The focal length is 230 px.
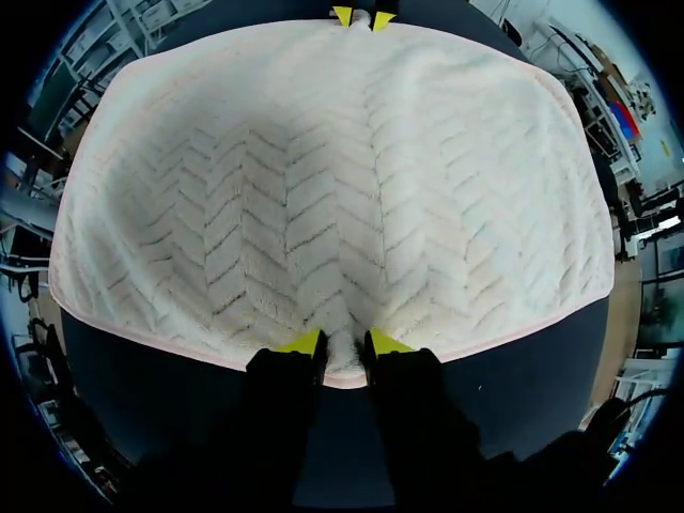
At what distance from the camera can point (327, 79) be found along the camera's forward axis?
13.9cm

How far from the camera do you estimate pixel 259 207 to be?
0.386ft

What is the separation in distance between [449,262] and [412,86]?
0.467ft

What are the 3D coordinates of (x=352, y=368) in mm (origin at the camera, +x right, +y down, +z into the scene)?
(3, 57, 103)

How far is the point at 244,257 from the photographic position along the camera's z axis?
112 millimetres

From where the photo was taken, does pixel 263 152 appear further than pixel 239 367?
Yes

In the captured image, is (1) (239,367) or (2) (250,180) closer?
(1) (239,367)

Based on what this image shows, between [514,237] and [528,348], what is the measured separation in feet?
0.268

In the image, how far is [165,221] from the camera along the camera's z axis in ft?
0.372

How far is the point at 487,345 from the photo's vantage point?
0.364 feet

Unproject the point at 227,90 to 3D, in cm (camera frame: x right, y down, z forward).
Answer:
(-10.4, -14.1, 13.5)

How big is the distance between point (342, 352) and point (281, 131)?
0.137 meters

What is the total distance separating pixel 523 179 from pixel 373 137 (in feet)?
0.406

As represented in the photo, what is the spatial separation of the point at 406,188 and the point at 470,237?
4.9cm

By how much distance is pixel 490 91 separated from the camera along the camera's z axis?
0.478ft

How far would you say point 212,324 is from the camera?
103 millimetres

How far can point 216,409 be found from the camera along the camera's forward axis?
0.322ft

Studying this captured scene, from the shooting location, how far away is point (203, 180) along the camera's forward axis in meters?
0.120

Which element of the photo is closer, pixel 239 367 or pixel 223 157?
pixel 239 367

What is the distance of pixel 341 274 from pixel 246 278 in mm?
50

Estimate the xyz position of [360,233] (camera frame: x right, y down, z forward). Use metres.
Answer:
(0.007, -0.011, 0.117)
